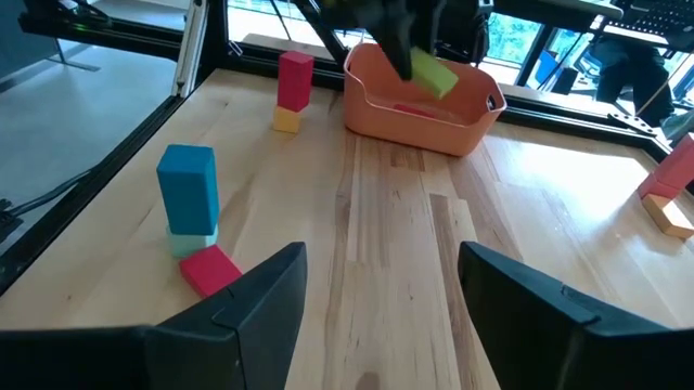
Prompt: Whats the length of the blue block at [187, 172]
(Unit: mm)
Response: 66 mm

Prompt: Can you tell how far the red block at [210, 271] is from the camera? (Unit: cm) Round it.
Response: 26 cm

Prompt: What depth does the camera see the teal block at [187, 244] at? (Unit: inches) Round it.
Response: 10 in

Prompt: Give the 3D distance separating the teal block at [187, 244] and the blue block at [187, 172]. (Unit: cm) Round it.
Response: 7 cm

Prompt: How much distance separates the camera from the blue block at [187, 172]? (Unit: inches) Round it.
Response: 9 in

